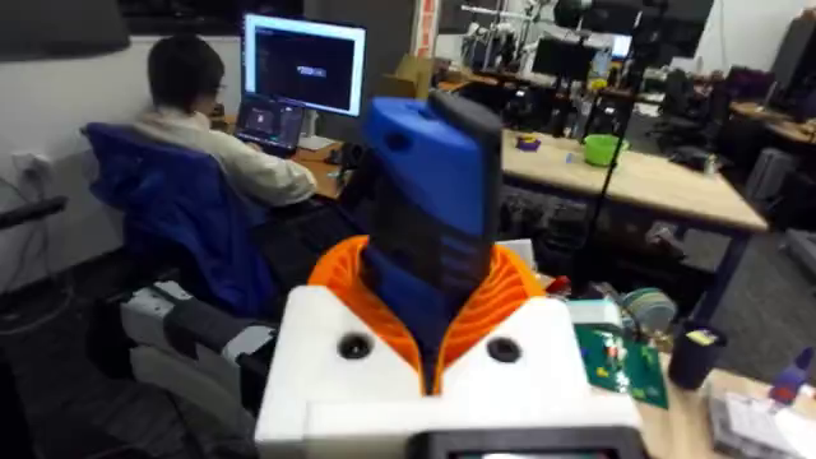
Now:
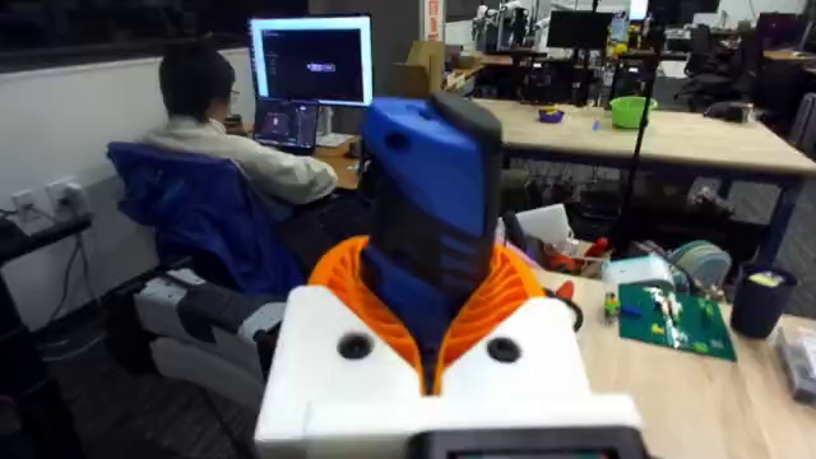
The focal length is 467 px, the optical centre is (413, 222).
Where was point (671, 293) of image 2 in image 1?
[618, 338]
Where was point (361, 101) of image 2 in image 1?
[347, 110]
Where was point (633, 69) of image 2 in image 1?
[609, 109]
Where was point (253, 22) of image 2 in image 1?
[247, 17]
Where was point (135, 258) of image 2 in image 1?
[99, 237]
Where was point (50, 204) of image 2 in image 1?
[15, 174]
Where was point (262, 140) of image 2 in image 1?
[244, 136]
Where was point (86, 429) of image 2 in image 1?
[28, 410]
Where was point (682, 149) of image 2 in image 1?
[646, 192]
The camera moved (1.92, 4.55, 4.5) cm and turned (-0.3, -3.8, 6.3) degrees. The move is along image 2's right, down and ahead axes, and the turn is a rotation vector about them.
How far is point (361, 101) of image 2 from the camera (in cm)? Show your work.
In image 1: (347, 110)
Lens distortion: small
Without the rotation = (347, 110) rotated by (0.3, 3.8, -6.3) degrees = (366, 114)
Parallax in y = 114 − 101 = 13 px
Pixels from centre = 114 − 222 = -108 px
Depth = (focal length × move down − pixels from centre × move ahead) / parallax = (467 × 4.55 − (-108) × 4.5) / 13 = (2124.85 − (-486)) / 13 = 2610.85 / 13 = 200.8 cm
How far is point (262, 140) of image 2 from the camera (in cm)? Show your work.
In image 1: (244, 136)
Lens distortion: small
Without the rotation = (244, 136) rotated by (0.3, 3.8, -6.3) degrees = (270, 152)
Parallax in y = 152 − 140 = 12 px
Pixels from centre = 152 − 222 = -70 px
Depth = (focal length × move down − pixels from centre × move ahead) / parallax = (467 × 4.55 − (-70) × 4.5) / 12 = (2124.85 − (-315)) / 12 = 2439.85 / 12 = 203.3 cm
